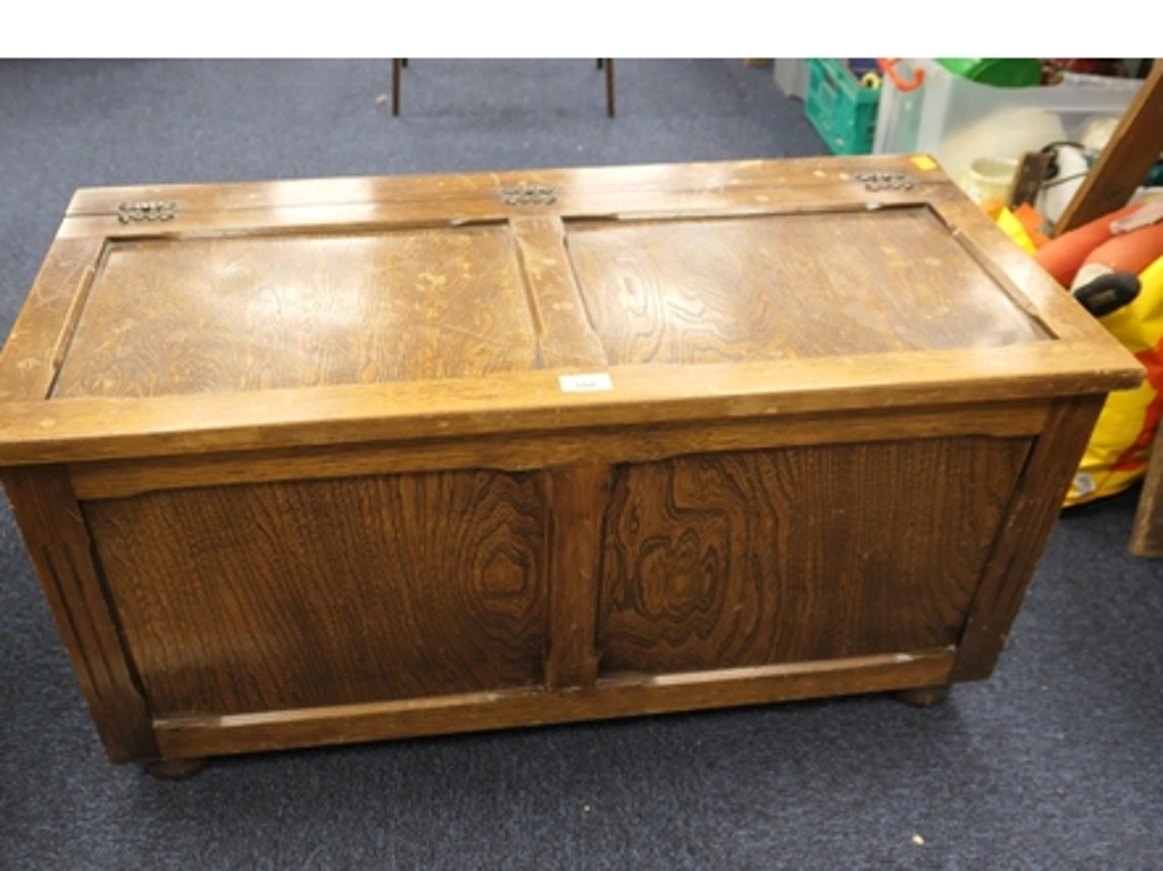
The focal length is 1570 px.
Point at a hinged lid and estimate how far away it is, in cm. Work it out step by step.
Position in the image: (517, 309)
Endpoints: (11, 340), (1053, 285)
Span in pixels = sqrt((1053 - 11)^2 + (340 - 285)^2) = 1043 px
Real span ≈ 88.2 cm
Distance from the camera = focal length * real span / span in pixels = 1570 * 88.2 / 1043 = 132.8 cm
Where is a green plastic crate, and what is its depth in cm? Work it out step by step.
Position in the image: (840, 106)
Endpoints: (816, 59), (864, 153)
Span in pixels = sqrt((864 - 816)^2 + (153 - 59)^2) = 106 px
Real span ≈ 16.4 cm
Distance from the camera = focal length * real span / span in pixels = 1570 * 16.4 / 106 = 242.9 cm
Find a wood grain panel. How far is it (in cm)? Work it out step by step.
Position in the image: (301, 311)
Endpoints: (74, 332), (522, 296)
Span in pixels = sqrt((522 - 74)^2 + (332 - 296)^2) = 449 px
Real span ≈ 37.8 cm
Distance from the camera = focal length * real span / span in pixels = 1570 * 37.8 / 449 = 132.2 cm
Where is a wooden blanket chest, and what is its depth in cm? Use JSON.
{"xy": [532, 448], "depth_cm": 124.4}
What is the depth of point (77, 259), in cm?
137.7
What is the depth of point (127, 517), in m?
1.248
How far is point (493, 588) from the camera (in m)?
1.334
